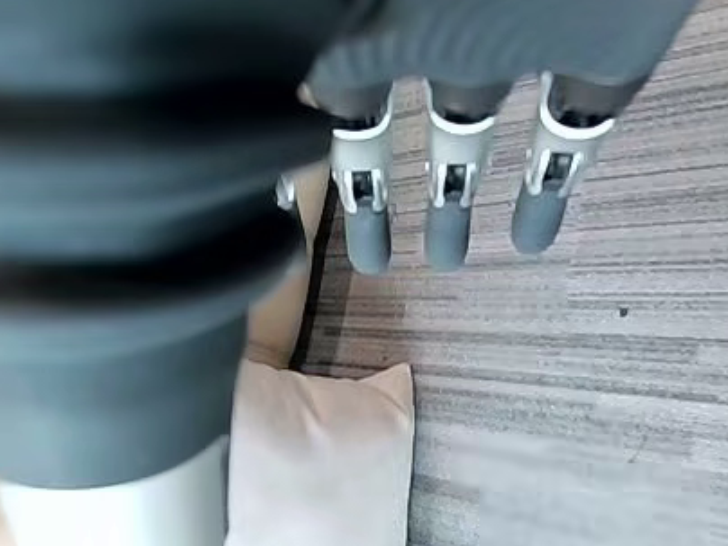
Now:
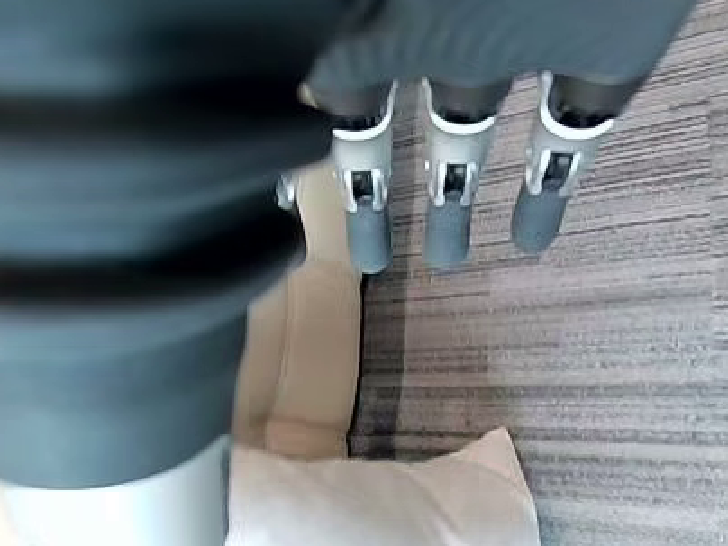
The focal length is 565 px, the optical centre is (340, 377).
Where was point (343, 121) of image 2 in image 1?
on the gripper
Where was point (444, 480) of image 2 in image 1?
[327, 387]
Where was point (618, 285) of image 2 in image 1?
[507, 252]
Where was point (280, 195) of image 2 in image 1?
on the gripper
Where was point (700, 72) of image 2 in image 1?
hidden
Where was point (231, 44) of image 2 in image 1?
on the gripper
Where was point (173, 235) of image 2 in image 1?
on the gripper
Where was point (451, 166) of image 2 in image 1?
on the gripper
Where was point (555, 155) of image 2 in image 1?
on the gripper
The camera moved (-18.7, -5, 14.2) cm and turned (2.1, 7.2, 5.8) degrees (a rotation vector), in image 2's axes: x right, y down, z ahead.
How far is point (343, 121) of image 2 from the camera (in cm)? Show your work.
Match in image 1: it moves with the camera, so can't triangulate
Depth ≈ 12.0 cm
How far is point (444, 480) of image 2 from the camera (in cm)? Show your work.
Match in image 1: (327, 387)
Lens distortion: small
With the camera's turn undone = (327, 387) rotated by (-2.1, -7.2, -5.8) degrees = (258, 413)
Parallax in x = 258 - 444 = -186 px
Pixels from centre = 258 - 340 = -82 px
Depth = (focal length * move right - pixels from centre * move ahead) / parallax = (565 * (-18.7) - (-82) * 14.2) / (-186) = (-10565.5 - (-1164.4)) / (-186) = -9401.1 / (-186) = 50.5 cm
